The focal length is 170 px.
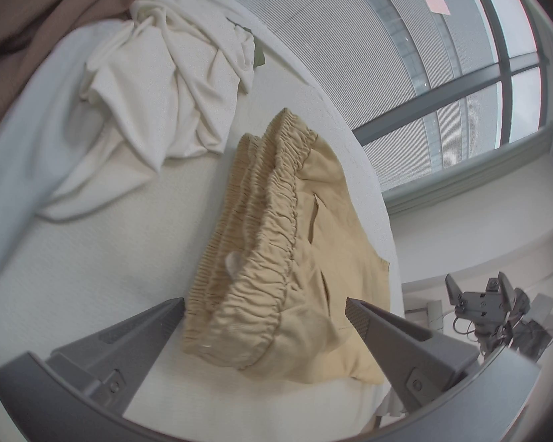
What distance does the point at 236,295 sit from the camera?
0.062 m

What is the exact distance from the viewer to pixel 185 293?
0.260 feet

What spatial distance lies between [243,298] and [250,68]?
23.6 centimetres

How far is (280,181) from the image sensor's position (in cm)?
9.4

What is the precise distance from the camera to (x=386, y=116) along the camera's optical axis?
108.0 centimetres

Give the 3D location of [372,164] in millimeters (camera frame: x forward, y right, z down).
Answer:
(1394, 860, -494)

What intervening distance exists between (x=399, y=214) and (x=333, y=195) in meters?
2.020

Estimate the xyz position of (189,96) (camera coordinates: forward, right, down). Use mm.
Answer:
(86, -54, -80)

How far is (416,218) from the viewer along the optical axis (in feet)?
5.358

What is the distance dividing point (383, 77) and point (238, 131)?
1.394 m

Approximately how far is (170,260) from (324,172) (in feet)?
0.466

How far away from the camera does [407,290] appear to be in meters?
1.796

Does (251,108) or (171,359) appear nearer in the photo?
(171,359)

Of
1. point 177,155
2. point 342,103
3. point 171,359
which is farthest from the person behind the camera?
point 342,103

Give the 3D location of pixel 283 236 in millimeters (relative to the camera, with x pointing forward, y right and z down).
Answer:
(84, 3, 8)

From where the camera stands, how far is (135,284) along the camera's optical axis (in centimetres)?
6.2

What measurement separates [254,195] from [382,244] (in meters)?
0.602

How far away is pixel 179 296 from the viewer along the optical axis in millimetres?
77

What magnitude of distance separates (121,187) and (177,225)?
36mm

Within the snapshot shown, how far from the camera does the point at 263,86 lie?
220 mm

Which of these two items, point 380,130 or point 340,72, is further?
point 380,130

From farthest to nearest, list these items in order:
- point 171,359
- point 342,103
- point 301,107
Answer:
point 342,103
point 301,107
point 171,359

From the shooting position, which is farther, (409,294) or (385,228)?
(409,294)
